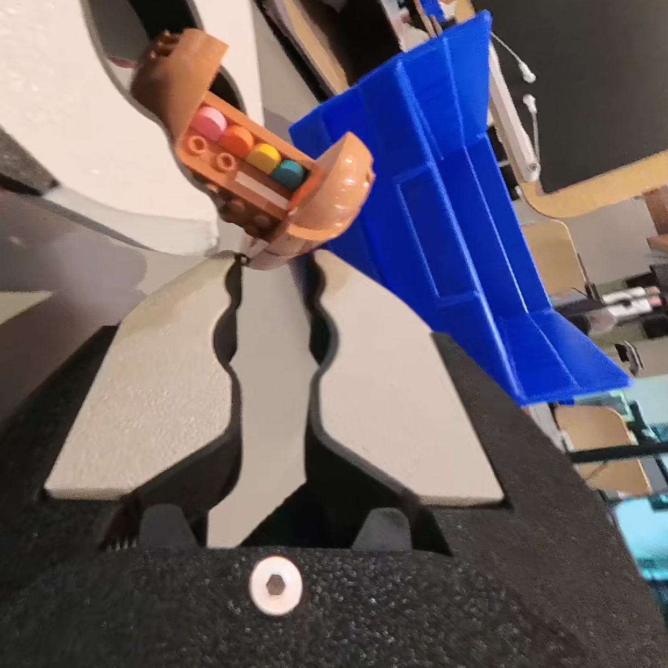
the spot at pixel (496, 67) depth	550 mm
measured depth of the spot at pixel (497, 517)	69 mm
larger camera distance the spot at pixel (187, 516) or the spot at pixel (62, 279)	The spot at pixel (62, 279)
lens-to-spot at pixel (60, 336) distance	132 mm
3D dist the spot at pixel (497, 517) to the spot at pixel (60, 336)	131 mm
